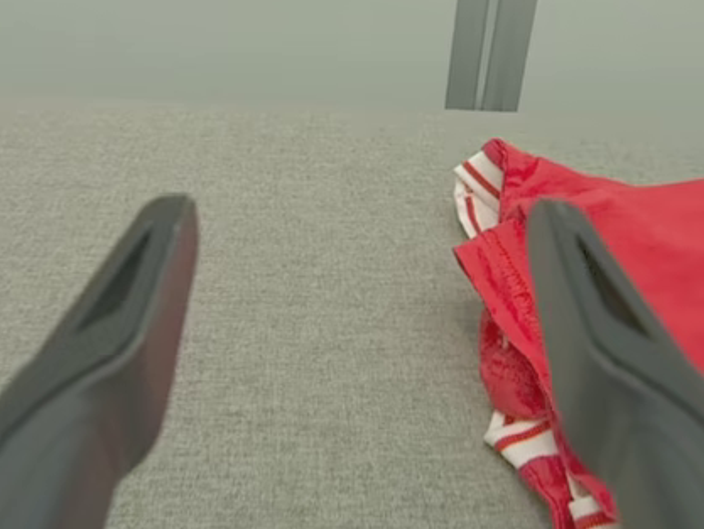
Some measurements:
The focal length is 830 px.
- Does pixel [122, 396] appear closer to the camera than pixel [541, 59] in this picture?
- yep
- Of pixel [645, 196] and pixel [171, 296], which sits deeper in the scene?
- pixel [645, 196]
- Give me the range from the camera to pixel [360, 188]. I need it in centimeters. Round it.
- approx. 42 centimetres
